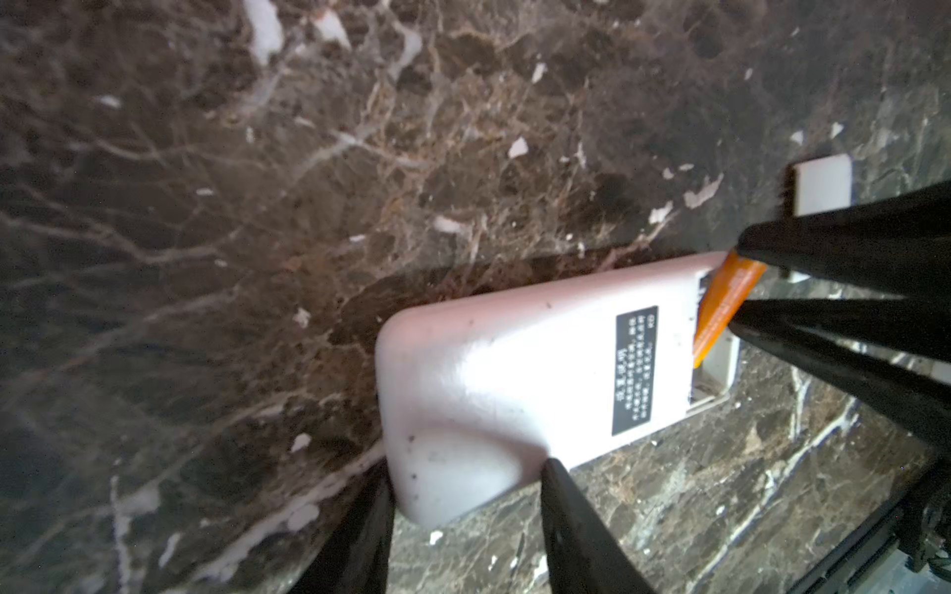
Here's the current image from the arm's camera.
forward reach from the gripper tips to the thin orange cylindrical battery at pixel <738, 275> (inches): 1.3
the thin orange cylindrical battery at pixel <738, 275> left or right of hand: right
